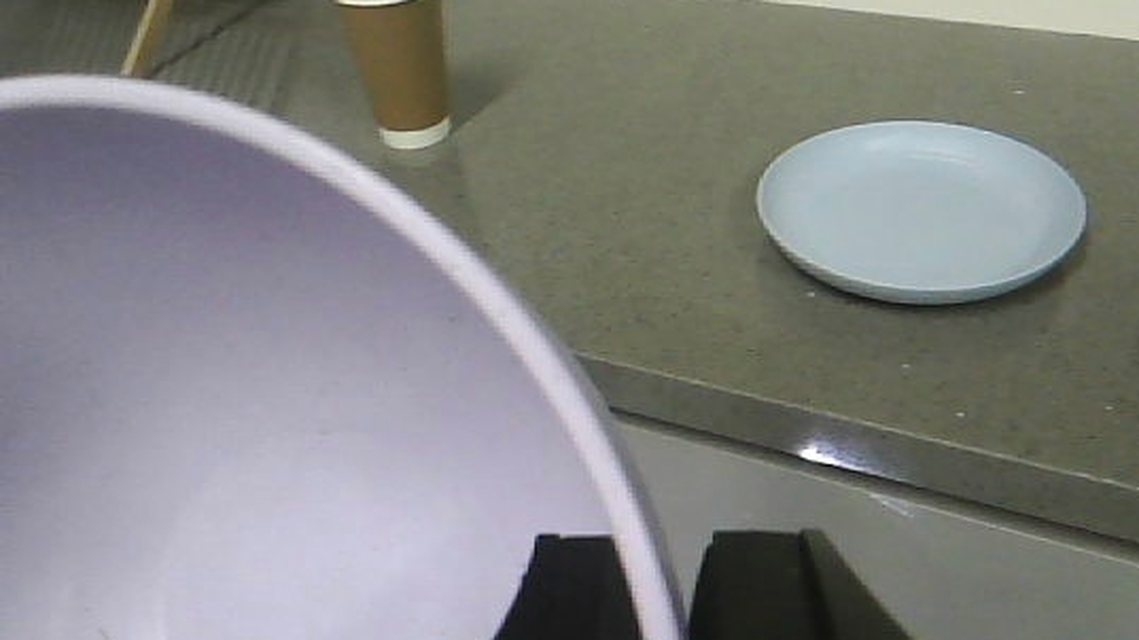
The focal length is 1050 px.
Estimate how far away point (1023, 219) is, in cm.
74.9
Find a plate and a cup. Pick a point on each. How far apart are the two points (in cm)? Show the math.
Plate: at (898, 210), depth ≈ 75.8 cm
Cup: at (389, 3), depth ≈ 80.8 cm
Difference across the image ≈ 41.5 cm
Depth difference = 80.8 − 75.8 = 5.0 cm
Distance = √(difference across the image² + depth difference²) = √(41.5² + 5.0²) = 41.8 cm
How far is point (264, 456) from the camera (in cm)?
15.9
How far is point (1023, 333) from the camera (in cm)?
65.7
